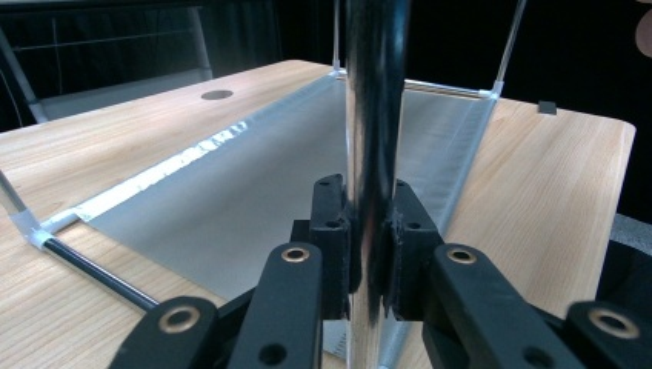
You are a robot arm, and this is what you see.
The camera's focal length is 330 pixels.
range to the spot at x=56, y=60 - 142 centimetres
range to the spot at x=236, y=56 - 211 centimetres
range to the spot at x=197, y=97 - 53 centimetres
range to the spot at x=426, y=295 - 8 centimetres
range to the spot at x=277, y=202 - 28 centimetres
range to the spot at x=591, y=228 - 25 centimetres
